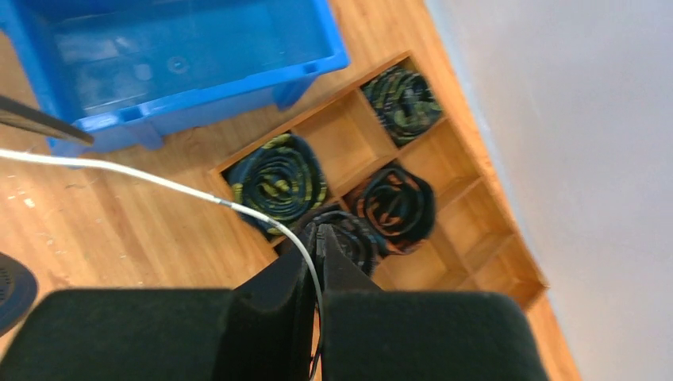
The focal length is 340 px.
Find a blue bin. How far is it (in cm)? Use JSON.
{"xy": [146, 69], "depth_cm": 33.4}
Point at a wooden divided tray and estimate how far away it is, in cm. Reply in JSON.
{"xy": [473, 257], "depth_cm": 42.6}
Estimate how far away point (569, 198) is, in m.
0.410
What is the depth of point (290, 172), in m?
0.338
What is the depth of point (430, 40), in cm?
45.6
